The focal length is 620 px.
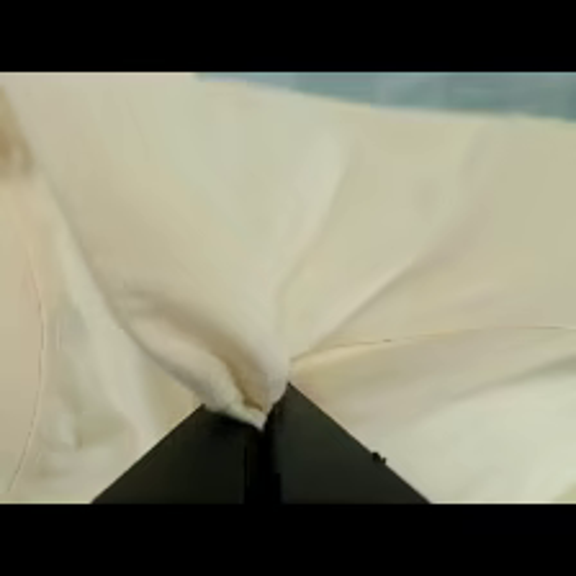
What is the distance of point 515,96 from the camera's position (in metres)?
0.29
